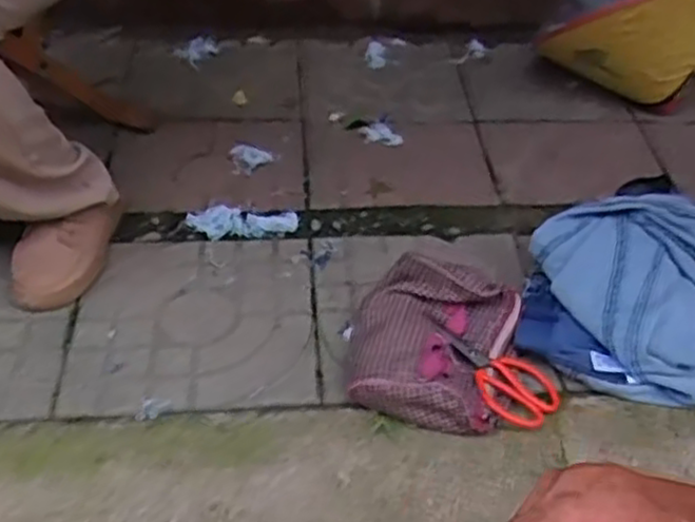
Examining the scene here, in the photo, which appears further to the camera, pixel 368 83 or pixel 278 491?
pixel 368 83

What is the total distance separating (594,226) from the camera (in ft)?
3.25

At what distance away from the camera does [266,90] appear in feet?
4.54

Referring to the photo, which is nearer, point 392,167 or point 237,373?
point 237,373

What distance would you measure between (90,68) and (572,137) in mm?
867

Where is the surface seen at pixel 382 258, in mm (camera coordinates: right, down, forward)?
(50, -1, 1042)

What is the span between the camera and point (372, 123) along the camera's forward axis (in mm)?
1332

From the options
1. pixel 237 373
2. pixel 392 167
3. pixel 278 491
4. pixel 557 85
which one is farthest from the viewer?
pixel 557 85

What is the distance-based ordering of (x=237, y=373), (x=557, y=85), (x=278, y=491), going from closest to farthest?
(x=278, y=491) < (x=237, y=373) < (x=557, y=85)

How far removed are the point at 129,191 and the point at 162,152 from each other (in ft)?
0.28

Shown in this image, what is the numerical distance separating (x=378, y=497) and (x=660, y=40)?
36.39 inches

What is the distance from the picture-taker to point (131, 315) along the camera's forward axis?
0.98 meters

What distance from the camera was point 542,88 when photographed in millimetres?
1394

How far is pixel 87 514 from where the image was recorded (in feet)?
2.62

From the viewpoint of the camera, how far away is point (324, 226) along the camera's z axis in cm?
111.4

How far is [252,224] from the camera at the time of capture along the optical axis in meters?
1.10

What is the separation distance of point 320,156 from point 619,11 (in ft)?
1.71

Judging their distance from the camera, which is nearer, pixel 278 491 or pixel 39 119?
pixel 278 491

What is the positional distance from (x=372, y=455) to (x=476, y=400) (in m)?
0.13

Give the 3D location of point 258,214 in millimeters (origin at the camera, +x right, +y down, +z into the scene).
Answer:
(-123, -63, 1113)

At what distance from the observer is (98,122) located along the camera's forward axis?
123.0 centimetres

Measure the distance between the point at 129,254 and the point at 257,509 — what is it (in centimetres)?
43.0

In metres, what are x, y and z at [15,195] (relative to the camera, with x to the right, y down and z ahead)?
(-0.383, -0.072, 0.931)
